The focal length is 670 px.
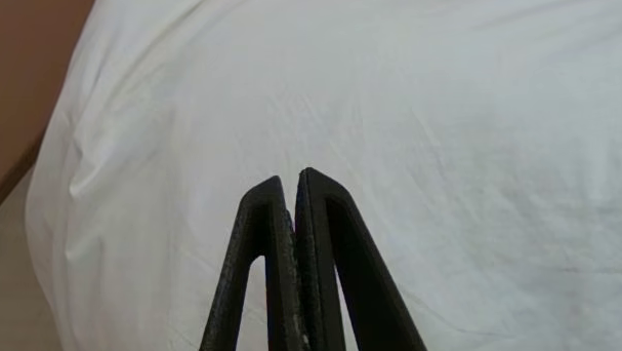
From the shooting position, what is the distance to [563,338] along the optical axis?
417mm

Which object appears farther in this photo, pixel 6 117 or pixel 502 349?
pixel 6 117

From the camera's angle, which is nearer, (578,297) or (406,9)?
(578,297)

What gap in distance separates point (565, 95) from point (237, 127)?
214 mm

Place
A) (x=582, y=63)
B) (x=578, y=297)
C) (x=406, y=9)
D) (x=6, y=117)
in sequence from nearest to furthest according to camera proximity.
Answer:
(x=578, y=297)
(x=582, y=63)
(x=406, y=9)
(x=6, y=117)

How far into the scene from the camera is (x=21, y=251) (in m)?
1.300

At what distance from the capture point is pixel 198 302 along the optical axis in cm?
45.4

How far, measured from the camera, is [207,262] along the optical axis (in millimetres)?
451

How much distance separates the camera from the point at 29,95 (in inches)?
67.89

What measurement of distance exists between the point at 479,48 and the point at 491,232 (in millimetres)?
131

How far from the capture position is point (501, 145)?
0.435 meters

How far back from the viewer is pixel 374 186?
0.438 metres

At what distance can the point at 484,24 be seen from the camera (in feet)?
1.619

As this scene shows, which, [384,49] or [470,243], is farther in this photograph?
[384,49]

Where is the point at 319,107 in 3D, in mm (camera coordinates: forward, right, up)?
(461, 5, 46)

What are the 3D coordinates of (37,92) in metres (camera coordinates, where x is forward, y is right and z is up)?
(1.778, -0.757, 0.231)

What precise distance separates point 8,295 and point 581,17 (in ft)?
3.595

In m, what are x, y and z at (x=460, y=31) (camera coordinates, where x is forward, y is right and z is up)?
(0.488, 0.104, 0.101)

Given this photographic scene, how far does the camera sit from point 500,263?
1.389 ft

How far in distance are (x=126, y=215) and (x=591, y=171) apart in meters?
0.319

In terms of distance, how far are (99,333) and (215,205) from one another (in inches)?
6.02

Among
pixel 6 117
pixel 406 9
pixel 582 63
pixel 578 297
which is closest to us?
pixel 578 297

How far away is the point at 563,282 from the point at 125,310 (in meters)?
0.305
